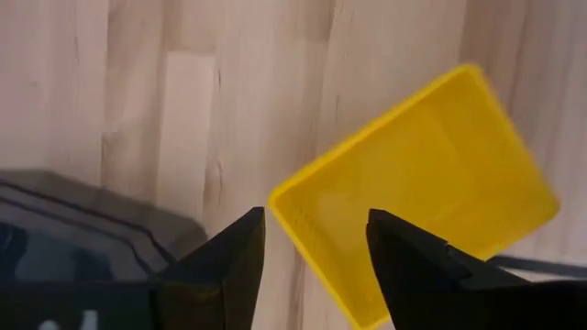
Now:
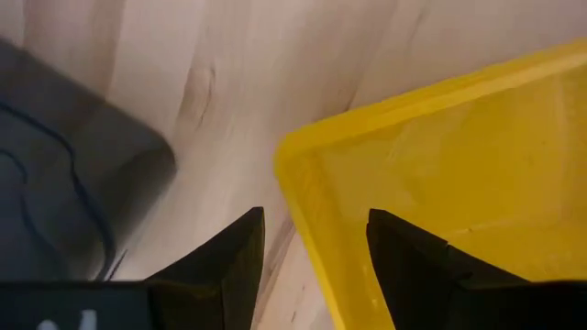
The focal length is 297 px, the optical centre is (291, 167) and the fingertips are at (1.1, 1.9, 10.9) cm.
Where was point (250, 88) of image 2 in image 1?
[245, 167]
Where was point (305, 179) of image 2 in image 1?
[298, 217]
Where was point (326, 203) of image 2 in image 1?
[320, 236]
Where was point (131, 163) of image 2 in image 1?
[178, 242]
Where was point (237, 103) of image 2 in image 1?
[239, 183]
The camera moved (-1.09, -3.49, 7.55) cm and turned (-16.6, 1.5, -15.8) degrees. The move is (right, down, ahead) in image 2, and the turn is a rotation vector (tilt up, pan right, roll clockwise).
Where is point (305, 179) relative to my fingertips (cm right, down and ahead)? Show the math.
Match in image 1: (298, 217)
Lens distortion: small
Corrected for the turn = (298, 217) rotated by (16.6, -1.5, 15.8) degrees = (288, 130)
Disparity in y = 130 - 179 = -49 px
Pixels from centre = 130 - 167 = -37 px
Depth = (focal length * move down - pixels from centre * move ahead) / disparity = (297 * (-3.49) - (-37) * 7.55) / (-49) = (-1036.53 - (-279.35)) / (-49) = -757.18 / (-49) = 15.5 cm
Right of the camera = (x - centre x) * depth / focal length = (305 - 291) * 15.5 / 297 = 0.7 cm
Down from the camera = (y - centre y) * depth / focal length = (179 - 167) * 15.5 / 297 = 0.6 cm
From the fingertips = (right, down, depth) - fingertips = (0.7, 0.6, 15.5) - (1.1, 1.9, 10.9) = (-0.4, -1.3, 4.6) cm
Would closing now pinch that exact spot? no
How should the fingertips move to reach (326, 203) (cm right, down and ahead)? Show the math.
Match in image 1: (320, 236)
Lens distortion: small
Corrected for the turn = (320, 236) rotated by (16.6, -1.5, 15.8) degrees = (304, 154)
Disparity in y = 154 - 203 = -49 px
Pixels from centre = 154 - 167 = -13 px
Depth = (focal length * move down - pixels from centre * move ahead) / disparity = (297 * (-3.49) - (-13) * 7.55) / (-49) = (-1036.53 - (-98.15)) / (-49) = -938.38 / (-49) = 19.2 cm
Right of the camera = (x - centre x) * depth / focal length = (326 - 291) * 19.2 / 297 = 2.3 cm
Down from the camera = (y - centre y) * depth / focal length = (203 - 167) * 19.2 / 297 = 2.3 cm
From the fingertips = (right, down, depth) - fingertips = (2.3, 2.3, 19.2) - (1.1, 1.9, 10.9) = (1.2, 0.4, 8.3) cm
Would closing now pinch that exact spot? no
